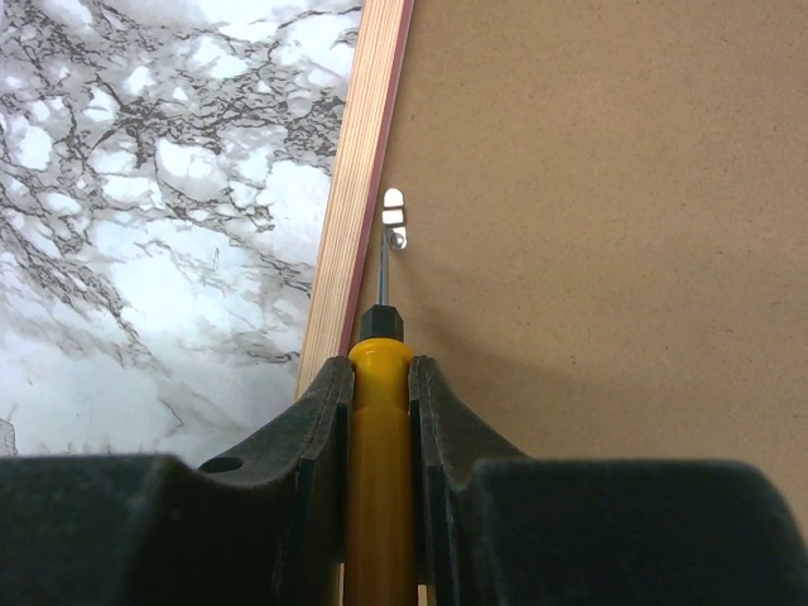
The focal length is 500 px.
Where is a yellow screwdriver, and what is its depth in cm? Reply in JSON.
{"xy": [380, 537], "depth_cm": 9.6}
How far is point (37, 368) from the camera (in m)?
0.251
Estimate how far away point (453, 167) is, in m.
0.180
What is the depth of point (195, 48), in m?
0.215
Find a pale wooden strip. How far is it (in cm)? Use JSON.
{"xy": [385, 18], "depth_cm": 17.3}
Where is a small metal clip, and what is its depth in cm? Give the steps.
Location: (394, 220)
Opposite edges: (391, 188), (396, 248)
Span in pixels = sqrt((396 - 391)^2 + (248 - 188)^2) = 60 px
Actual span ≈ 2.3 cm
Distance = focal length * actual span / span in pixels = 500 * 2.3 / 60 = 19.2 cm
